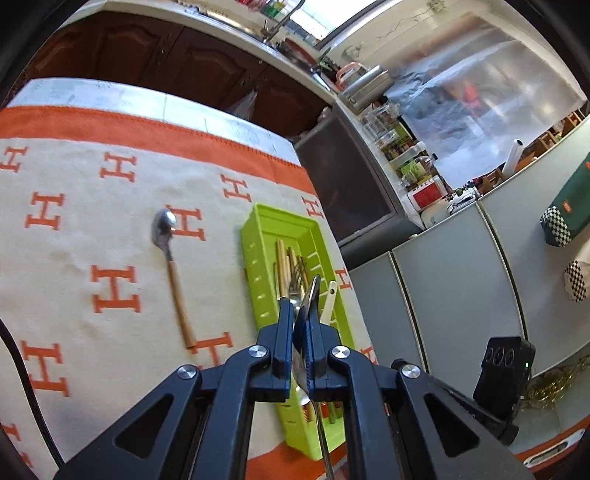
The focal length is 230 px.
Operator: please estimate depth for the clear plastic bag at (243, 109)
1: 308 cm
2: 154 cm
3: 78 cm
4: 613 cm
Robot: 3
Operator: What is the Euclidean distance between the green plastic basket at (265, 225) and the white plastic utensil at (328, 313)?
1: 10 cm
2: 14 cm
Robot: 2
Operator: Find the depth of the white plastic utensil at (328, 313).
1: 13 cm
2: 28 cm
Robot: 2
